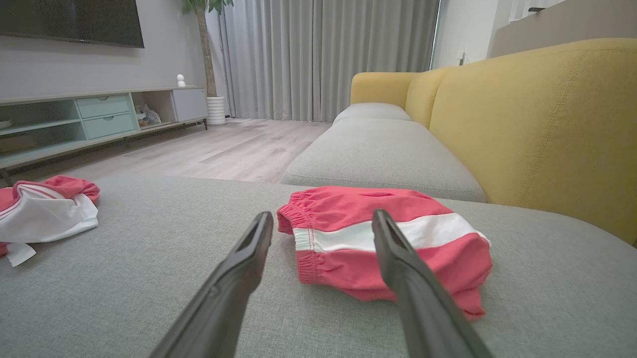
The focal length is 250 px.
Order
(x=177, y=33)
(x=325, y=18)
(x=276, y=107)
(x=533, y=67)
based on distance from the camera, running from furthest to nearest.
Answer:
(x=276, y=107), (x=325, y=18), (x=177, y=33), (x=533, y=67)

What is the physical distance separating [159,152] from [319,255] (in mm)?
2345

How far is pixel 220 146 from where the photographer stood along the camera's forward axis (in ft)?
7.401

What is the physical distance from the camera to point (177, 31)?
2.778 metres

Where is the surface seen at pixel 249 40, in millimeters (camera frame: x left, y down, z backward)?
(994, -2261, -3455)

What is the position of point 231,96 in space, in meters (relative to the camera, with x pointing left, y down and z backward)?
(1.360, -1.597, -3.811)

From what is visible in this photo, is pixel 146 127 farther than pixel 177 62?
No

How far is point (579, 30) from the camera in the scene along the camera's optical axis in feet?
2.564

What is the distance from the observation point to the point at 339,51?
10.781 ft

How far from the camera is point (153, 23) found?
2456 mm

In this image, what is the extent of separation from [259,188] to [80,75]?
2523 millimetres

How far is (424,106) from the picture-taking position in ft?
5.244

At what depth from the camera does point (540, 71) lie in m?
0.523

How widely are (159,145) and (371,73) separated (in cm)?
230.0

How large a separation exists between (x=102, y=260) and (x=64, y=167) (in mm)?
2183

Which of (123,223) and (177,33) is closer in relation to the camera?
(123,223)

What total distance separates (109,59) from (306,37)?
228.5cm

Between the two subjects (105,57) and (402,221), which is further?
(105,57)

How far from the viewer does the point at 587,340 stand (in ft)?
0.672

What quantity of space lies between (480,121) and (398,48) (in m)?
2.961

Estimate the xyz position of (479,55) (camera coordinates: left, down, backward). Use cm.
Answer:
(-107.0, -95.8, -159.4)

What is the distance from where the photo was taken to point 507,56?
0.750 m

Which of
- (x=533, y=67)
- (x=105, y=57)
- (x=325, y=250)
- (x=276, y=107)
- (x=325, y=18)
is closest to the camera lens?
(x=325, y=250)
